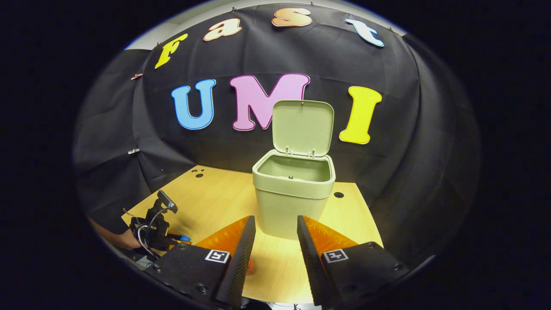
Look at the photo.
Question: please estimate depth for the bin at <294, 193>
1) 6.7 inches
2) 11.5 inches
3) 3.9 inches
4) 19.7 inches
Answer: 2) 11.5 inches

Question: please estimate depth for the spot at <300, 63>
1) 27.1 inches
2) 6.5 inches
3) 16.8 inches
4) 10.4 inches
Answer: 3) 16.8 inches

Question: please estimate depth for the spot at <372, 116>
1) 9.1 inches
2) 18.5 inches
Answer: 2) 18.5 inches

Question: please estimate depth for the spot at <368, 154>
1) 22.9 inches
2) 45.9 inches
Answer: 1) 22.9 inches

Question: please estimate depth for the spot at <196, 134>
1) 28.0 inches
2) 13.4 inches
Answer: 1) 28.0 inches

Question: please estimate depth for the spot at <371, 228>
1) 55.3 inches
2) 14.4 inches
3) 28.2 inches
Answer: 2) 14.4 inches

